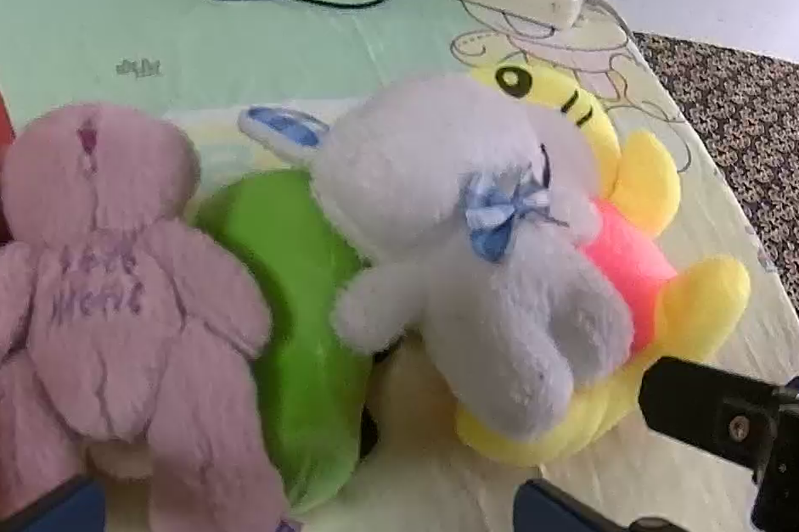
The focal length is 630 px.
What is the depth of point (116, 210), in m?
0.184
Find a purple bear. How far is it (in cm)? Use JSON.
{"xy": [118, 316], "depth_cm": 17.7}
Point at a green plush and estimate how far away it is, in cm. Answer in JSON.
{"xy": [296, 307], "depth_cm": 21.2}
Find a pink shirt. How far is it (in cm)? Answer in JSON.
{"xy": [661, 273], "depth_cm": 21.7}
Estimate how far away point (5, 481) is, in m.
0.173
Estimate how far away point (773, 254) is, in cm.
49.0
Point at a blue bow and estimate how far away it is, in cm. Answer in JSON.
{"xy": [503, 206], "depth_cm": 18.4}
